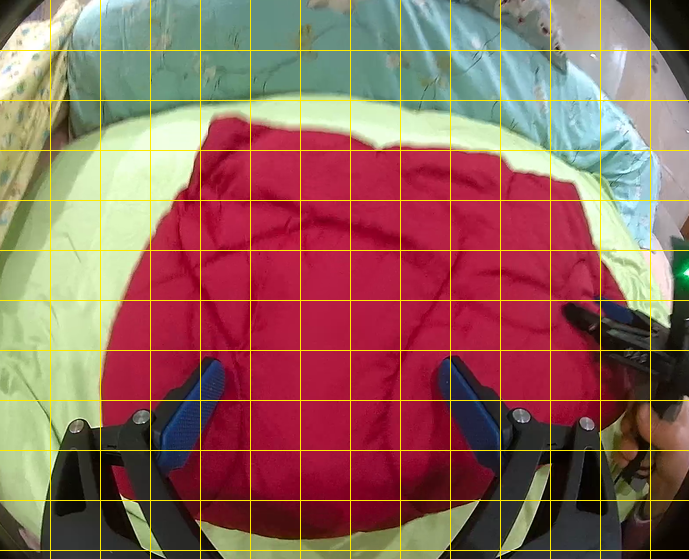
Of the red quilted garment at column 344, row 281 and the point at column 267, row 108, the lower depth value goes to the red quilted garment at column 344, row 281.
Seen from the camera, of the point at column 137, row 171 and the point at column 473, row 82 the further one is the point at column 473, row 82.
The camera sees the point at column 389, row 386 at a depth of 10.5 centimetres.
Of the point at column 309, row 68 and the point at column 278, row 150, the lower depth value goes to the point at column 278, row 150.
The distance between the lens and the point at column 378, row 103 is 42.6 centimetres.
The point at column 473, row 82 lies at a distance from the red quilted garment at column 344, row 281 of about 54.7 centimetres.
